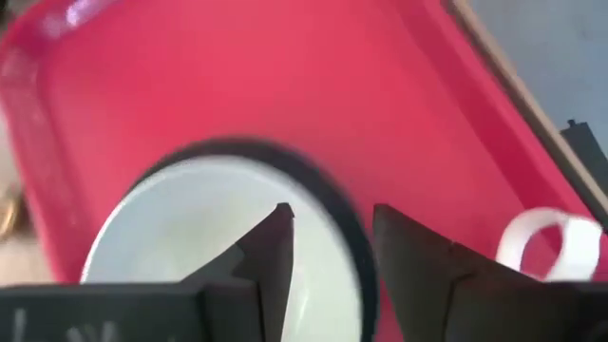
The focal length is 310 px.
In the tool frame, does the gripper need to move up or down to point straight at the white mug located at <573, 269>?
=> down
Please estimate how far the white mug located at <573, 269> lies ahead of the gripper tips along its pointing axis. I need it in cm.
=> 0.8 centimetres
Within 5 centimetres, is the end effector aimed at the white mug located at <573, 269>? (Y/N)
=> N
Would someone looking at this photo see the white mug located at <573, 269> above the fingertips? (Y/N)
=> N
